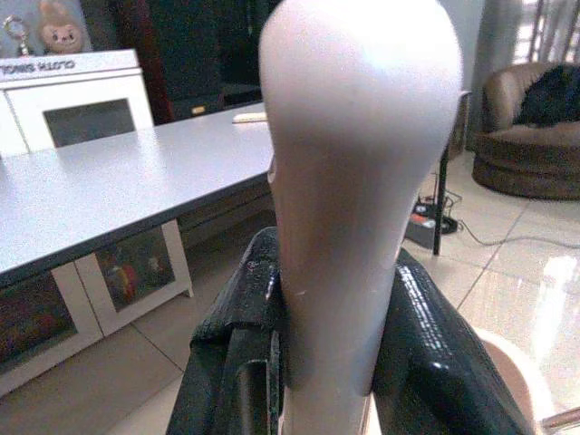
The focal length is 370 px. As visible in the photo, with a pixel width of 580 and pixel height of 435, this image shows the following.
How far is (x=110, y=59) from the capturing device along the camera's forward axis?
101.5 centimetres

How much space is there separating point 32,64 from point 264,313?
111.7 centimetres

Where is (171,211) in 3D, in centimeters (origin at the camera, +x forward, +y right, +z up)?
(50.7, -16.5, 0.8)

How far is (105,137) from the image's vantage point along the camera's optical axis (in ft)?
3.480

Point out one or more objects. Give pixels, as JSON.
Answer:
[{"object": "white handle", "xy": [349, 209]}]

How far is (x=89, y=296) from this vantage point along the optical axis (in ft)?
3.589

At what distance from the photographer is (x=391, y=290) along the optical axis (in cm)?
6.7

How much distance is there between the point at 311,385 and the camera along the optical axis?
0.075 metres

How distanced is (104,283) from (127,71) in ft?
2.074

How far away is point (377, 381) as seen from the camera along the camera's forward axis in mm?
72

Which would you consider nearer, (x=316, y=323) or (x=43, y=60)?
(x=316, y=323)

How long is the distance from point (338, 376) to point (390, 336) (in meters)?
0.014

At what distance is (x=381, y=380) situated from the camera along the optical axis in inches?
2.75

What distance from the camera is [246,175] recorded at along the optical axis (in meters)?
0.606

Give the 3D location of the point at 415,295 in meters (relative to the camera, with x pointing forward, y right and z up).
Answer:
(0.067, 0.023, -0.014)

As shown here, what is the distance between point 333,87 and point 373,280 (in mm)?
31

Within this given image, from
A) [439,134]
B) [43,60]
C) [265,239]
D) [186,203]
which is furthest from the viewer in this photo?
[43,60]

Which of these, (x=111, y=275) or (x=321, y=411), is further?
(x=111, y=275)
